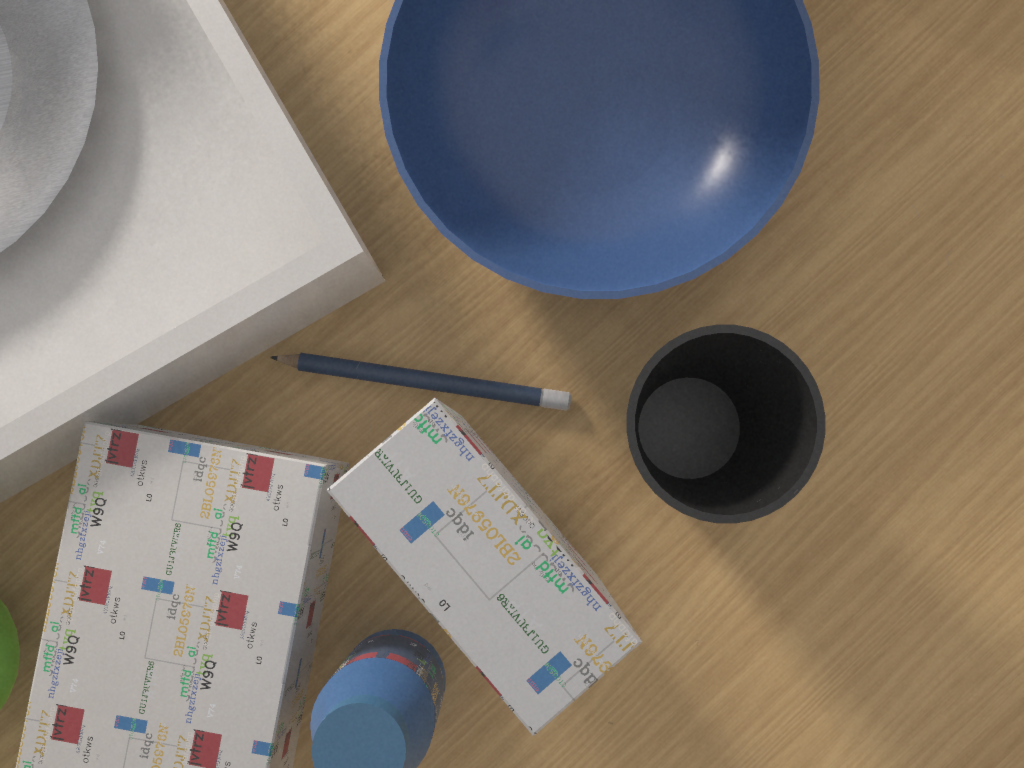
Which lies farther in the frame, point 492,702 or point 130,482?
point 492,702

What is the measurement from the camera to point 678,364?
0.456 meters

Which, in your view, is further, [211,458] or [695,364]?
[695,364]

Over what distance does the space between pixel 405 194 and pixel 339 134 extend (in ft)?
0.125

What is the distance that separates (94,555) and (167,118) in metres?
0.188

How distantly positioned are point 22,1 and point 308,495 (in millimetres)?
246

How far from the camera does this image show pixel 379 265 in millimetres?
501

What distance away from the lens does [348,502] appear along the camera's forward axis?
324 millimetres

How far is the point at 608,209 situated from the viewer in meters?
0.497

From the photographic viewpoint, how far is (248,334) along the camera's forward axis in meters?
0.451

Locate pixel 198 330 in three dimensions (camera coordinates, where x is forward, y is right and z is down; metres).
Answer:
(0.424, -0.112, -0.019)

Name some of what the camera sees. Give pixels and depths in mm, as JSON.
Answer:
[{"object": "pen", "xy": [427, 380], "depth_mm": 490}, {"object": "bowl", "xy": [599, 131], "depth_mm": 500}]

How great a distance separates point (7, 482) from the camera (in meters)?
0.464

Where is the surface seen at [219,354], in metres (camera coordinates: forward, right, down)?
(0.457, -0.113, -0.011)

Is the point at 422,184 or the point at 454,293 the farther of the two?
the point at 454,293

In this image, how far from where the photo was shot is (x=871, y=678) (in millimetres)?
491

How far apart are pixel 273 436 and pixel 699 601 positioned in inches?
7.50

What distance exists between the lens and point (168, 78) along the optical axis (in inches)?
19.77
